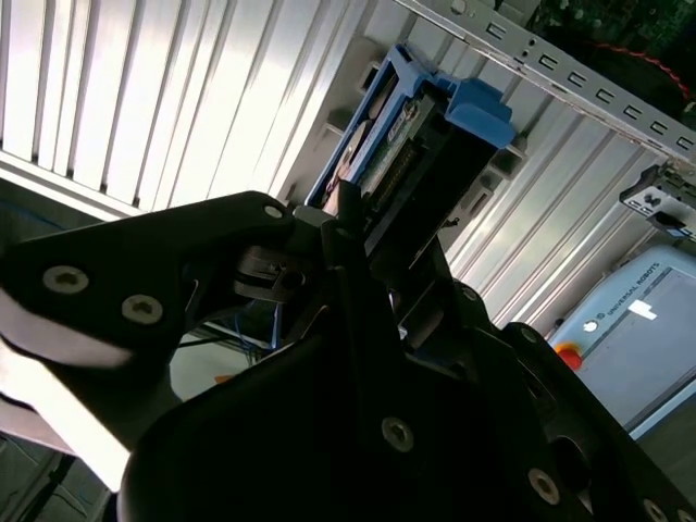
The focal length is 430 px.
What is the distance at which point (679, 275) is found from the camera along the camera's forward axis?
1.601 ft

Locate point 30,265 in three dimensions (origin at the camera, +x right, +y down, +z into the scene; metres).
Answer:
(-0.051, 0.001, 0.068)

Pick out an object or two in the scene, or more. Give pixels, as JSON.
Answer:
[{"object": "disk", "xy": [420, 137]}]

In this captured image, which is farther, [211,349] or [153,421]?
[211,349]

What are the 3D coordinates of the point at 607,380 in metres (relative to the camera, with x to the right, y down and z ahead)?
(0.349, 0.163, 0.571)

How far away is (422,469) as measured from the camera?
64mm

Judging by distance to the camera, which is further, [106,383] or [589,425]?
[589,425]

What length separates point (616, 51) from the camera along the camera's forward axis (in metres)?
0.26

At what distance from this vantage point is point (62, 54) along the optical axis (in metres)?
0.43

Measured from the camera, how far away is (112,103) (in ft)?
1.48

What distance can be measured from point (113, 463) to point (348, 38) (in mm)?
421

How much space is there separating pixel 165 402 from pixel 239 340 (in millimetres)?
1461

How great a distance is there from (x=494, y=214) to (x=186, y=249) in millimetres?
456

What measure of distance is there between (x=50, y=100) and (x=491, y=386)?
1.774ft

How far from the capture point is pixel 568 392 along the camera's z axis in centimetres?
10.3

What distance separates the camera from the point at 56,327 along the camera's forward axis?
6.3cm

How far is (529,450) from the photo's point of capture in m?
0.07
